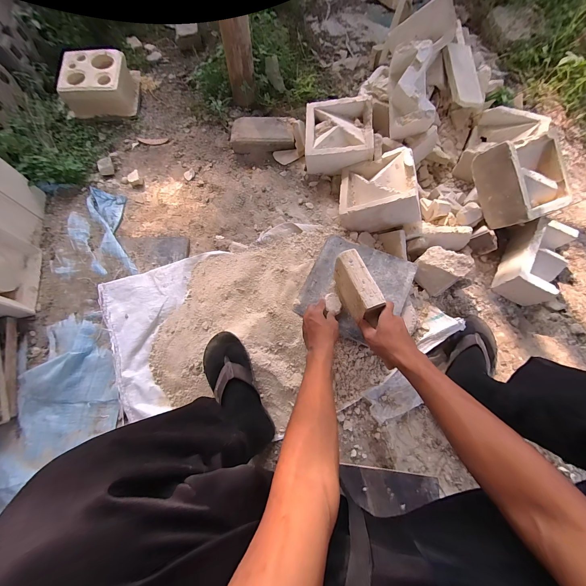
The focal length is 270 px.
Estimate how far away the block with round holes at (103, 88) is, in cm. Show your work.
Opposite edges: (56, 86), (139, 86)
Real size ≈ 32.1 cm
Size in pixels = 139 - 56 = 83 px
Distance from the camera = focal length × real size / size in pixels = 270 × 32.1 / 83 = 104.4 cm
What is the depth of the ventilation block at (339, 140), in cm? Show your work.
Opposite edges: (339, 98), (339, 174)
Real size ≈ 23.6 cm
Size in pixels = 174 - 98 = 76 px
Distance from the camera = focal length × real size / size in pixels = 270 × 23.6 / 76 = 83.8 cm
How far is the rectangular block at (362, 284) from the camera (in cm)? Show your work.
Opposite edges: (336, 258), (377, 324)
Real size ≈ 17.3 cm
Size in pixels = √((377 - 336)² + (324 - 258)²) = 78 px
Distance from the camera = focal length × real size / size in pixels = 270 × 17.3 / 78 = 59.9 cm
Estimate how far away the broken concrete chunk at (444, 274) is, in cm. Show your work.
Opposite edges: (426, 292), (470, 256)
Real size ≈ 14.9 cm
Size in pixels = √((470 - 426)² + (292 - 256)²) = 57 px
Distance from the camera = focal length × real size / size in pixels = 270 × 14.9 / 57 = 70.6 cm
